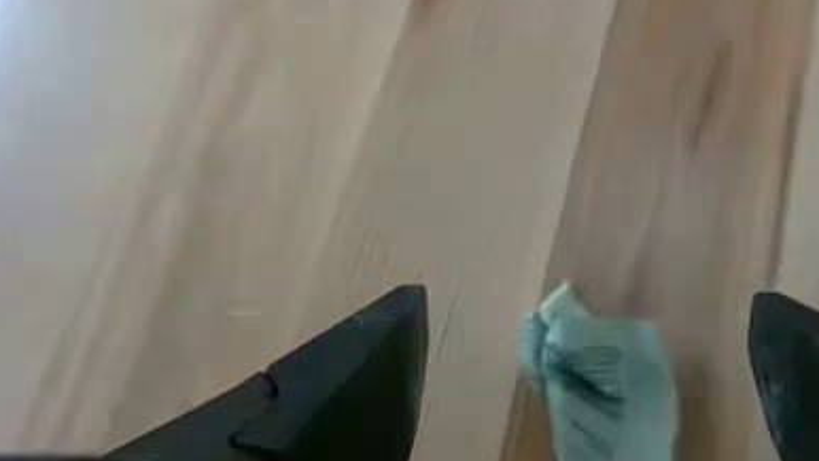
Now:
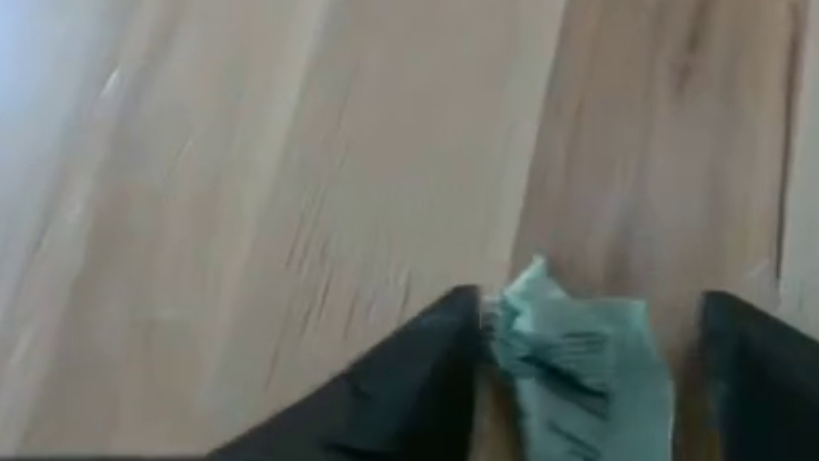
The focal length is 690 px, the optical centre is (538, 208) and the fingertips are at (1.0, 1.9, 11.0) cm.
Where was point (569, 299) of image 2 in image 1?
[591, 318]
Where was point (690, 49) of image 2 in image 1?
[704, 112]
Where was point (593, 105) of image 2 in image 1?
[618, 154]
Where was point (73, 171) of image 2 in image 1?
[164, 184]
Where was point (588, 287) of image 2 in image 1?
[608, 309]
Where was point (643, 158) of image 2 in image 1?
[659, 202]
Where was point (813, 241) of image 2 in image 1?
[801, 282]
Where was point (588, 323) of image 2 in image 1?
[607, 339]
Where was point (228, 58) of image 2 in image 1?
[304, 94]
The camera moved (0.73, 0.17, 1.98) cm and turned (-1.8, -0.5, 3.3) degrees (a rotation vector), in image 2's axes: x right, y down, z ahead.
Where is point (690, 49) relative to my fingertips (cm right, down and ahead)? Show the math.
In image 1: (704, 112)
Lens distortion: small
Without the rotation = (704, 112) rotated by (1.8, 0.5, -3.3) degrees = (705, 80)
Shift in y = 80 - 49 = 31 px
Pixels from centre = 80 - 208 = -128 px
Depth = (focal length * move down - pixels from centre * move ahead) / shift = (690 * 0.17 - (-128) * 1.98) / 31 = (117.3 - (-253.44)) / 31 = 370.74 / 31 = 12.0 cm
Right of the camera = (x - centre x) * depth / focal length = (690 - 538) * 12.0 / 690 = 2.6 cm
Down from the camera = (y - centre y) * depth / focal length = (49 - 208) * 12.0 / 690 = -2.8 cm
From the fingertips = (right, down, depth) - fingertips = (2.6, -2.8, 12.0) - (1.0, 1.9, 11.0) = (1.6, -4.7, 1.0) cm
If I closed now, would that point be between the fingertips? no
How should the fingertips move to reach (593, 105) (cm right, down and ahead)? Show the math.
In image 1: (618, 154)
Lens distortion: small
Without the rotation = (618, 154) rotated by (1.8, 0.5, -3.3) degrees = (620, 127)
Shift in x = 620 - 593 = 27 px
Pixels from centre = 620 - 538 = 82 px
Depth = (focal length * move right - pixels from centre * move ahead) / shift = (690 * 0.73 - 82 * 1.98) / 27 = (503.7 - 162.36) / 27 = 341.34 / 27 = 12.6 cm
Right of the camera = (x - centre x) * depth / focal length = (593 - 538) * 12.6 / 690 = 1.0 cm
Down from the camera = (y - centre y) * depth / focal length = (105 - 208) * 12.6 / 690 = -1.9 cm
From the fingertips = (right, down, depth) - fingertips = (1.0, -1.9, 12.6) - (1.0, 1.9, 11.0) = (0.0, -3.8, 1.6) cm
If I closed now, would that point be between the fingertips? no
